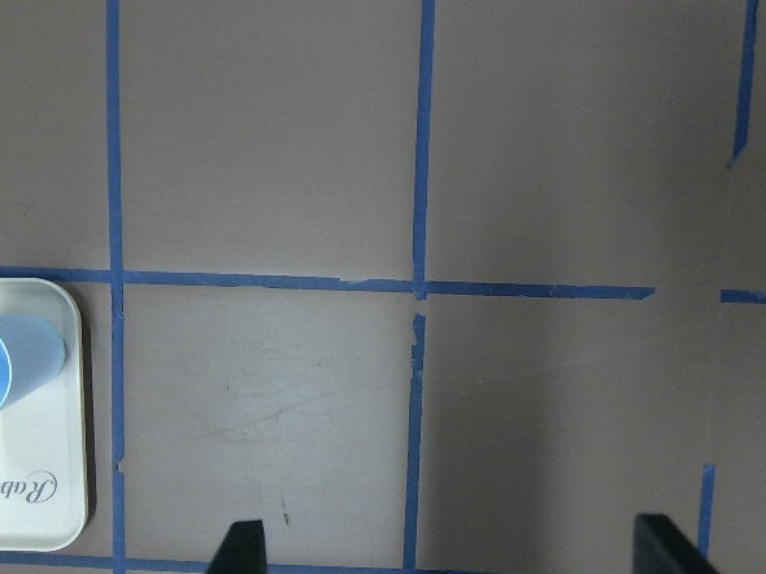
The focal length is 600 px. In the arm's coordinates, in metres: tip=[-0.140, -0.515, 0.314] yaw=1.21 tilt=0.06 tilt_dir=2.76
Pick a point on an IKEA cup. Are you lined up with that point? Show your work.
IKEA cup: pixel (22, 347)
Spot straight below the gripper: (418, 363)
Error right in the image ≈ -0.277 m
Error up in the image ≈ 0.026 m
Image right, in the arm's axes = (cos(yaw), sin(yaw)) = (cos(1.21), sin(1.21)) = (0.353, 0.936)
Image up, in the arm's axes = (-sin(yaw), cos(yaw)) = (-0.936, 0.353)
Move = error right × image right + error up × image up = -0.277 × (0.353, 0.936) + 0.026 × (-0.936, 0.353) = (-0.122, -0.250) m
Goal = tip + move = (-0.140, -0.515) + (-0.122, -0.250) = (-0.262, -0.765) m
Distance to move = √((-0.122)² + (-0.250)²) = 0.278 m
Lined up (within 0.02 m)? 0.278 ≥ 0.02, so no
